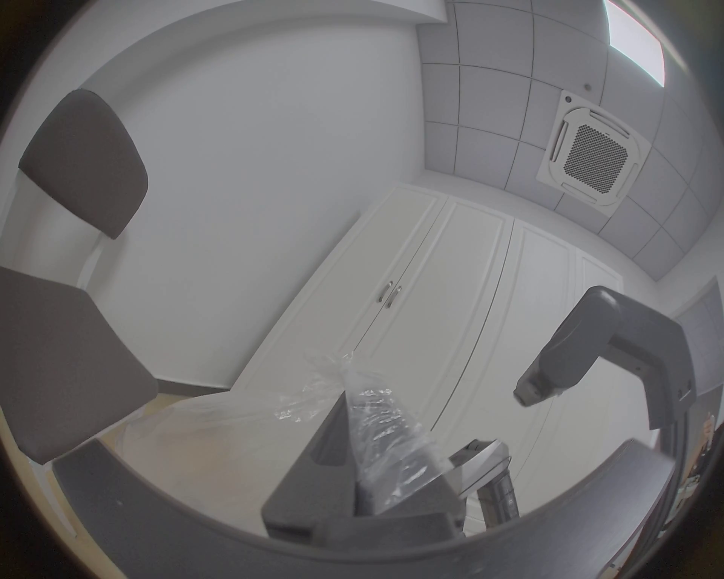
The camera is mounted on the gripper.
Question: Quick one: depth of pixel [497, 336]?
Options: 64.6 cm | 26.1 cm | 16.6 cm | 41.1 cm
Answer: 64.6 cm

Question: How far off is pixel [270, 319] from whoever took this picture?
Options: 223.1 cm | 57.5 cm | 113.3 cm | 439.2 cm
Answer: 113.3 cm

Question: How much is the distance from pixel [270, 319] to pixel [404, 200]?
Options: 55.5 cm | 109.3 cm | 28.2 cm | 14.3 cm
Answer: 109.3 cm

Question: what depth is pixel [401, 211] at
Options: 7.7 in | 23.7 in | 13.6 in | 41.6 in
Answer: 41.6 in

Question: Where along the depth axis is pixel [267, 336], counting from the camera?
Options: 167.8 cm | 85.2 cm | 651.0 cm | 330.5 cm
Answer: 85.2 cm

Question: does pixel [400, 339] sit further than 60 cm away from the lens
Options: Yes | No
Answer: Yes

